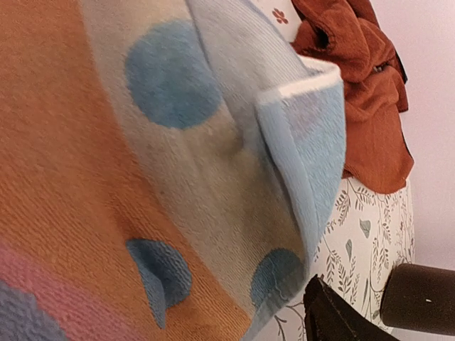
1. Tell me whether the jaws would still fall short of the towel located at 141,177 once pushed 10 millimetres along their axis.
Yes
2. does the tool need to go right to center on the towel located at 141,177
No
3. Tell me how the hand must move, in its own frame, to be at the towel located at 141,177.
37 millimetres left; 43 millimetres up; 22 millimetres forward
